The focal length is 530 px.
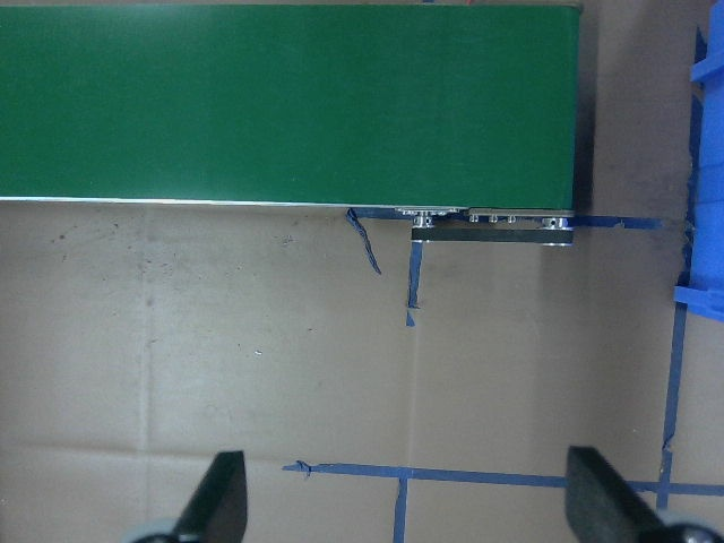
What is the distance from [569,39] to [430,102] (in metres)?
0.112

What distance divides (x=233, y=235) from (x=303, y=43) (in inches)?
7.04

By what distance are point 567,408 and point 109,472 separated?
0.436 meters

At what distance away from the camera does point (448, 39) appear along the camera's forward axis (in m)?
0.394

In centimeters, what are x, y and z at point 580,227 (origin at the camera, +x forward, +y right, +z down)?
(46.6, 19.2, -3.9)

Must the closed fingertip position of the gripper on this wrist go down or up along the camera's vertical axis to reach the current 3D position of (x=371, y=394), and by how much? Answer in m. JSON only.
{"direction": "down", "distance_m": 0.056}

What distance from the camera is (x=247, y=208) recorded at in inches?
18.90

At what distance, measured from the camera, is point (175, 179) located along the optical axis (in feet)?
1.347

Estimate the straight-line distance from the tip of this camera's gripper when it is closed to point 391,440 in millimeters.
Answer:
344

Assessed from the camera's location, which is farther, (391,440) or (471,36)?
(391,440)

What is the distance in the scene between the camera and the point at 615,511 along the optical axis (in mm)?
116

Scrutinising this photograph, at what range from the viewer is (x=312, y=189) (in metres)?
0.405

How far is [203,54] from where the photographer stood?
404mm

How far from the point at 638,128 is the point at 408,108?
0.213 meters

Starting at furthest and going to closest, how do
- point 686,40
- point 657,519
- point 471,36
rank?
point 686,40
point 471,36
point 657,519

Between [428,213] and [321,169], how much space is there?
90 millimetres

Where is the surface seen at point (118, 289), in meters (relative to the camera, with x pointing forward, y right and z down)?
(0.491, -0.230, 0.016)

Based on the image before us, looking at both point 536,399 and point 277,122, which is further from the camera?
point 536,399

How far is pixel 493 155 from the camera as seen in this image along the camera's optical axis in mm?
398

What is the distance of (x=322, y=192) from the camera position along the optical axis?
0.405m

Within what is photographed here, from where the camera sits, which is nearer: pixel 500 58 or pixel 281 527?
pixel 500 58

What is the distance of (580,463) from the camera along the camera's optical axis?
135 mm

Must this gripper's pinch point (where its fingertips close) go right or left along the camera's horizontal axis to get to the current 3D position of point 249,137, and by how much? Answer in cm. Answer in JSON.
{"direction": "left", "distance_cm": 10.0}

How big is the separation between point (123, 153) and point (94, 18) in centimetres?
10.6

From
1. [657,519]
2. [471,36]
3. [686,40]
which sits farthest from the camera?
[686,40]

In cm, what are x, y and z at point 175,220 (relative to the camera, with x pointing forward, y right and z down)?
(48.4, -17.3, -4.7)

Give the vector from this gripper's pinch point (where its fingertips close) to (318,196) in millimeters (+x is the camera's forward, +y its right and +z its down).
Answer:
(245, -47, -116)
